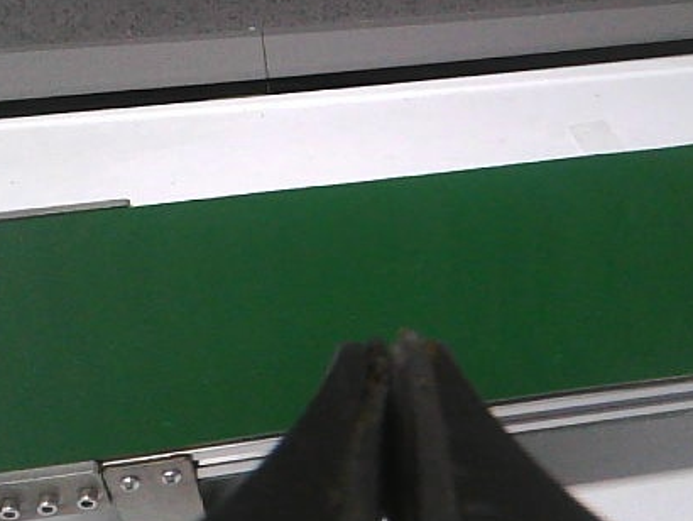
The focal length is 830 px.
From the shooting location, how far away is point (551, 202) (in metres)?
0.426

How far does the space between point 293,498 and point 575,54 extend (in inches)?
24.41

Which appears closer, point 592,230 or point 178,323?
point 178,323

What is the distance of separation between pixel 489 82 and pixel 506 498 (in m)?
0.587

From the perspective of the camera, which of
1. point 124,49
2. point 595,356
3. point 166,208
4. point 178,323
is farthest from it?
point 124,49

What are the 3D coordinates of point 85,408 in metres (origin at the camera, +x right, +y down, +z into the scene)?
(-0.106, 0.060, 0.350)

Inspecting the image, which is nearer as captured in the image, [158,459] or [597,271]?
[158,459]

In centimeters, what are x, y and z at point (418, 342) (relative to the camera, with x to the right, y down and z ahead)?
(1.0, 1.1, 11.5)

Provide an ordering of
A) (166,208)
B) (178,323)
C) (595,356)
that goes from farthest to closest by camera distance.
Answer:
(166,208)
(178,323)
(595,356)

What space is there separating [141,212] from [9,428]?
0.132m

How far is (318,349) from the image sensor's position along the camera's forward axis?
366mm

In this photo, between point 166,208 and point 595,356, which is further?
point 166,208

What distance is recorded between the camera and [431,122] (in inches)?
23.55

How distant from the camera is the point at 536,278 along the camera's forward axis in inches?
15.32

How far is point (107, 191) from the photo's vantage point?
0.557 metres

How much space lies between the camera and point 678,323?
0.363 metres

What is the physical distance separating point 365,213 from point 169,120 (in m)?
0.244

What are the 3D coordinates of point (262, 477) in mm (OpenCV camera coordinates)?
(-8, 21, 82)

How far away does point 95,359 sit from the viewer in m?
0.368

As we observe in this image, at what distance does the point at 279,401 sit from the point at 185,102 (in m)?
0.344

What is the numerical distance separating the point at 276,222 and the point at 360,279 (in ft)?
0.198

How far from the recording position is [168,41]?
23.29 inches

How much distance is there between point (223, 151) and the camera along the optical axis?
583 mm
